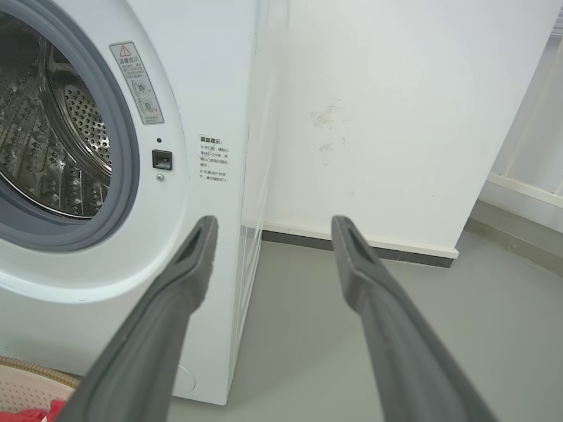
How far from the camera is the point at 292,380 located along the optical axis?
0.613m

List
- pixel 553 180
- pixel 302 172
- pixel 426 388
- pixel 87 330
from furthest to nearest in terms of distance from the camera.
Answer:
pixel 553 180, pixel 302 172, pixel 87 330, pixel 426 388

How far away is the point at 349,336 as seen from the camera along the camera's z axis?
0.733 m

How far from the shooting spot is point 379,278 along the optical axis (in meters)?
0.083

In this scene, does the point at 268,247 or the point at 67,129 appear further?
the point at 268,247

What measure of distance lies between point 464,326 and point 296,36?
0.915 meters

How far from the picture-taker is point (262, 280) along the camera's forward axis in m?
0.876

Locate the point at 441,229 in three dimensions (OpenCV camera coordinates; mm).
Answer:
(534, 61, 981)

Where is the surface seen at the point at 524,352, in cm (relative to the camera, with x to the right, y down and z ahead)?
(62.4, 36.4, 73.9)

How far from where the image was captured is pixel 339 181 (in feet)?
3.097

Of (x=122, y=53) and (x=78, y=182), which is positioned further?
(x=78, y=182)

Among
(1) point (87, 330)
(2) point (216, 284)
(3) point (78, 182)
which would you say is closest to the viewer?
(2) point (216, 284)

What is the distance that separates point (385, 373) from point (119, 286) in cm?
43.9

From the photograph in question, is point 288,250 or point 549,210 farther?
point 549,210

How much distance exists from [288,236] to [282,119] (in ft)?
1.348

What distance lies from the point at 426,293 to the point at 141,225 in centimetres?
86.2

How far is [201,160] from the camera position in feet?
1.001

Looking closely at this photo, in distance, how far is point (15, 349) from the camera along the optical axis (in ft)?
1.652

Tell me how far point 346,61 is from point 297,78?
0.457 ft

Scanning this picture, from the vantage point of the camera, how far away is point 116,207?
36.1cm

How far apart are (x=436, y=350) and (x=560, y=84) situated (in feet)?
5.274

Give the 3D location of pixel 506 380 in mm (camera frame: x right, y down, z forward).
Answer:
(519, 392, 663)

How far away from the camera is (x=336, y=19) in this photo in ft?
2.434
